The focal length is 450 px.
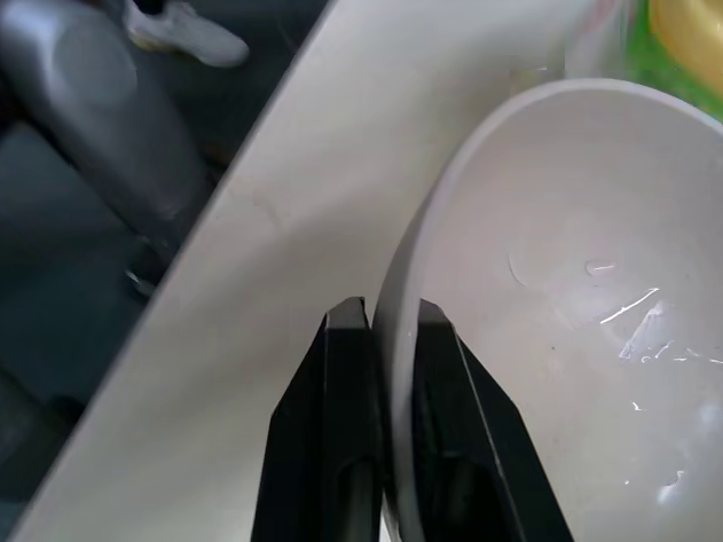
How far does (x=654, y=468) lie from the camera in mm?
140

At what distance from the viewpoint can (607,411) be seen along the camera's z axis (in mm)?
143

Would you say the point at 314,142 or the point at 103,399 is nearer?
the point at 103,399

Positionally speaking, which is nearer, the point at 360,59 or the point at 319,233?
the point at 319,233

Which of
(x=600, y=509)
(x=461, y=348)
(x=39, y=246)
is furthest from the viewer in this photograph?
(x=39, y=246)

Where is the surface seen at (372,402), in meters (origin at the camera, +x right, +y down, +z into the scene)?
(0.002, 0.018, 0.063)

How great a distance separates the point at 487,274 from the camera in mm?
132

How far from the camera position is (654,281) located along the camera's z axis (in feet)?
0.48

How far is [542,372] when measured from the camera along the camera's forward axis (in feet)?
0.46

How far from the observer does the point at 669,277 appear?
145 mm

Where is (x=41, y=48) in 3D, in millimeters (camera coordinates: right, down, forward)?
(-208, -145, 290)

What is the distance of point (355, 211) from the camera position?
0.721 feet

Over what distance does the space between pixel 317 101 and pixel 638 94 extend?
174 millimetres

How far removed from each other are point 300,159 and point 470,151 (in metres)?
0.16

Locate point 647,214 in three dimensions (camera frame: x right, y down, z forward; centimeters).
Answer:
(8.6, -1.7, 13.5)

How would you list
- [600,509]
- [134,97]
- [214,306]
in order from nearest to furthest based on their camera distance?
[600,509], [214,306], [134,97]

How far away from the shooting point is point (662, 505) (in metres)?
0.14

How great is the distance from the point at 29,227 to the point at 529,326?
1.00m

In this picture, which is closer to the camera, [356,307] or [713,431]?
[356,307]

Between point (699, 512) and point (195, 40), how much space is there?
121.6 centimetres

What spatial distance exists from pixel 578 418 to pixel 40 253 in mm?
983

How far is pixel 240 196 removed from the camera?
8.09 inches

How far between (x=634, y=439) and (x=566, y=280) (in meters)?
0.06
